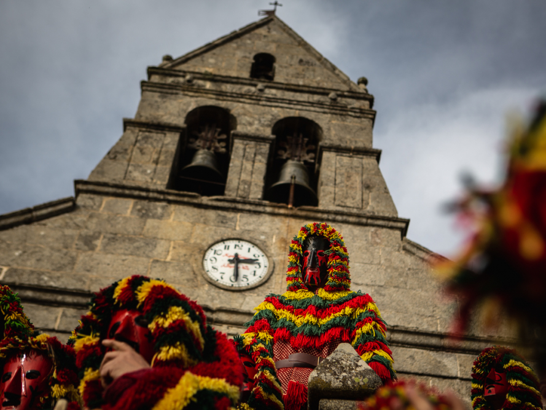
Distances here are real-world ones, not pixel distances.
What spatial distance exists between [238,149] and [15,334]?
6337mm

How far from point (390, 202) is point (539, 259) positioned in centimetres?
789

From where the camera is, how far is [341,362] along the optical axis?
10.8ft

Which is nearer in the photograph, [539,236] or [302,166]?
[539,236]

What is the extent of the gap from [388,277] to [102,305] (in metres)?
5.58

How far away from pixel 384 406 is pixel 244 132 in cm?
844

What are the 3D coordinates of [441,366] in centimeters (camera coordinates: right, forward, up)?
(212, 669, -203)

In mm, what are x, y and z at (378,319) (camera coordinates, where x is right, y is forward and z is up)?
(888, 4501, -971)

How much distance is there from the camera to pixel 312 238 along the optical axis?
5.51 m

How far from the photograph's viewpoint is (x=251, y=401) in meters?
3.62

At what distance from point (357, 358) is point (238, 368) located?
1048 mm

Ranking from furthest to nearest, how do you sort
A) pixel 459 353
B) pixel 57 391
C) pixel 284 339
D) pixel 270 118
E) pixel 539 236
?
pixel 270 118 > pixel 459 353 > pixel 284 339 > pixel 57 391 > pixel 539 236

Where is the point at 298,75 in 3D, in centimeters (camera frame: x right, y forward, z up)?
(54, 1148, 278)

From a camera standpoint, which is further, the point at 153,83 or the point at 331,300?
the point at 153,83

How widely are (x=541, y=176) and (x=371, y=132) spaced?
9.31 meters

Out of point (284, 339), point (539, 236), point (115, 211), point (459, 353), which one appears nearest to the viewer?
point (539, 236)

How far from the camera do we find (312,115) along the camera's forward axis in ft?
34.6

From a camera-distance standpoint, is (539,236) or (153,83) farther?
(153,83)

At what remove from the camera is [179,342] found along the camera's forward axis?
2.48m

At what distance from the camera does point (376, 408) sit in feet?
6.07

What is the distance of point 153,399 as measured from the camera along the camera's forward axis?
86.8 inches

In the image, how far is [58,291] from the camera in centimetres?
704

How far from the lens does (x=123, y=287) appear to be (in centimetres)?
278
